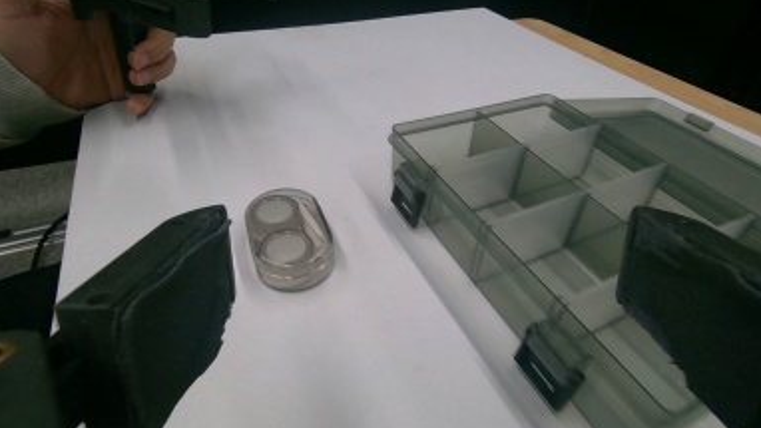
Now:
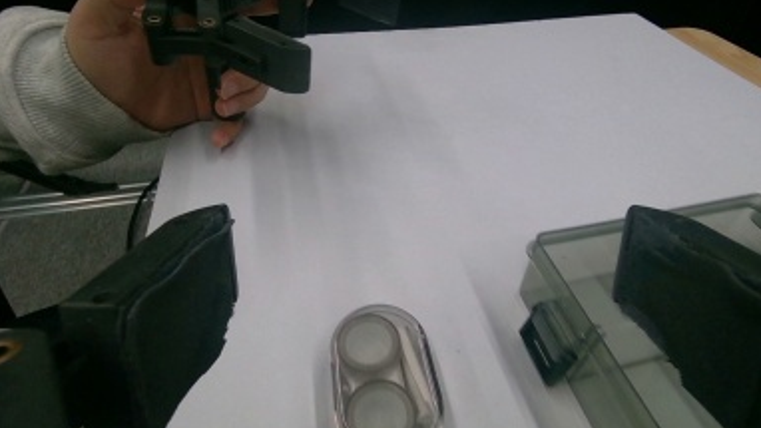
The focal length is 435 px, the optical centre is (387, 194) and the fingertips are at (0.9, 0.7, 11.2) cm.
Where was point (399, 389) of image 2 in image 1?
[298, 232]
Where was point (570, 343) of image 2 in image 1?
[418, 184]
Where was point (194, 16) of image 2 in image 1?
out of view
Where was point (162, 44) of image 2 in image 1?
[83, 1]
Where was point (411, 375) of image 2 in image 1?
[307, 224]
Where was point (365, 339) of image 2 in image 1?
[271, 209]
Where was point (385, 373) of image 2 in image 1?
[288, 225]
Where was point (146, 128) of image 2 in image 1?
[62, 105]
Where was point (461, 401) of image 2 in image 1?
[349, 245]
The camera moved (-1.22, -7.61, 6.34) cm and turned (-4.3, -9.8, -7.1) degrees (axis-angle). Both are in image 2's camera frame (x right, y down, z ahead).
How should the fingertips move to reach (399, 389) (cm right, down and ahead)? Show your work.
Match in image 1: (298, 232)
Lens distortion: small
With the camera's turn undone = (298, 232) rotated by (4.3, 9.8, 7.1) degrees = (372, 192)
Shift in y = 192 − 389 = -197 px
Pixels from centre = 192 − 194 = -2 px
Depth = (focal length × move down − pixels from centre × move ahead) ÷ shift = (435 × (-7.61) − (-2) × 6.34) ÷ (-197) = (-3310.35 − (-12.68)) ÷ (-197) = -3297.67 ÷ (-197) = 16.7 cm
Right of the camera = (x − centre x) × depth ÷ focal length = (399 − 387) × 16.7 ÷ 435 = 0.5 cm
Down from the camera = (y − centre y) × depth ÷ focal length = (389 − 194) × 16.7 ÷ 435 = 7.5 cm
From the fingertips = (right, down, depth) − fingertips = (0.5, 7.5, 16.7) − (0.9, 0.7, 11.2) = (-0.4, 6.8, 5.5) cm
If I closed now, would that point be between the fingertips? no
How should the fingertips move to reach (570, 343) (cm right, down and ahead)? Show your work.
Match in image 1: (418, 184)
Lens distortion: small
With the camera's turn undone = (418, 184) rotated by (4.3, 9.8, 7.1) degrees = (498, 159)
Shift in y = 159 − 343 = -184 px
Pixels from centre = 159 − 194 = -35 px
Depth = (focal length × move down − pixels from centre × move ahead) ÷ shift = (435 × (-7.61) − (-35) × 6.34) ÷ (-184) = (-3310.35 − (-221.9)) ÷ (-184) = -3088.45 ÷ (-184) = 16.8 cm
Right of the camera = (x − centre x) × depth ÷ focal length = (570 − 387) × 16.8 ÷ 435 = 7.1 cm
Down from the camera = (y − centre y) × depth ÷ focal length = (343 − 194) × 16.8 ÷ 435 = 5.8 cm
From the fingertips = (right, down, depth) − fingertips = (7.1, 5.8, 16.8) − (0.9, 0.7, 11.2) = (6.2, 5.1, 5.6) cm
If I closed now, would that point be between the fingertips? no
